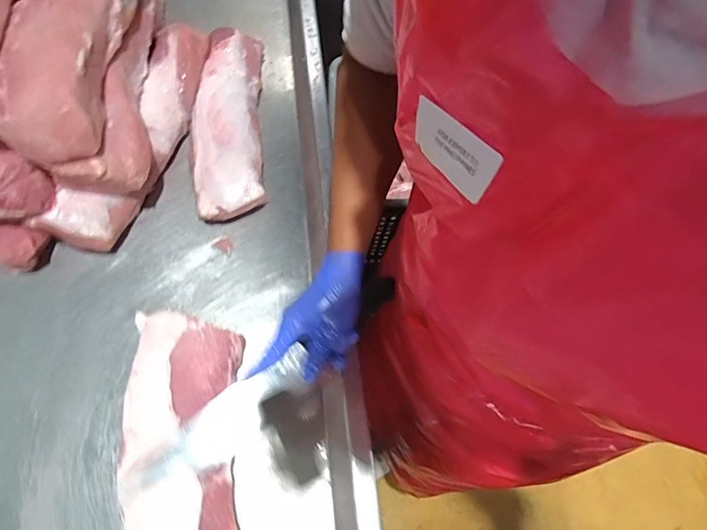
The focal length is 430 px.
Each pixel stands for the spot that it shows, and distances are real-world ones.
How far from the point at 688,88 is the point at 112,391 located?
583 millimetres

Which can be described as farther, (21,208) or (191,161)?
(191,161)

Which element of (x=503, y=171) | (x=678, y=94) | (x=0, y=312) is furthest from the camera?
(x=0, y=312)

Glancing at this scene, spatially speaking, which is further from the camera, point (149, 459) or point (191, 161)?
point (191, 161)

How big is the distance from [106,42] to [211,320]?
410 mm

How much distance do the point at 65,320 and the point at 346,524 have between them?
44.1 centimetres

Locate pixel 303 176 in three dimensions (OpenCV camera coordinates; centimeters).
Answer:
(-8.0, -13.7, 65.8)

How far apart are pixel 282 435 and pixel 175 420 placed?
0.420ft

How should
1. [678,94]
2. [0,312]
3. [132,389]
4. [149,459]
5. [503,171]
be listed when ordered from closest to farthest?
[678,94], [503,171], [149,459], [132,389], [0,312]

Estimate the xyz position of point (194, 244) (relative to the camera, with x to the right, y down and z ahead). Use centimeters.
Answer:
(-23.6, -3.1, 60.5)

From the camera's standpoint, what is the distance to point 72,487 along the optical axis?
0.453m

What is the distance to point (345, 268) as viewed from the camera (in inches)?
17.66

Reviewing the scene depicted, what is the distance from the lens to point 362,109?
0.411 metres

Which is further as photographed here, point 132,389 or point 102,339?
point 102,339

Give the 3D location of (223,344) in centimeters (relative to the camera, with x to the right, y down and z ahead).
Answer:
(-16.2, 9.8, 51.2)

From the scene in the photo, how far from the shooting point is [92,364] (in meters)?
0.517

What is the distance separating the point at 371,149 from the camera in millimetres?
425

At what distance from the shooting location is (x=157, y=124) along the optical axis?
2.037 ft

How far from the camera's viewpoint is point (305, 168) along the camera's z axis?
0.666 meters

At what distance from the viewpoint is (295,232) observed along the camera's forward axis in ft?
2.031

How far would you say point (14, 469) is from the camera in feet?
1.461

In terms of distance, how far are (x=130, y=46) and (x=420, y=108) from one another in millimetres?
597

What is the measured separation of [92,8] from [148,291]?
0.385 meters
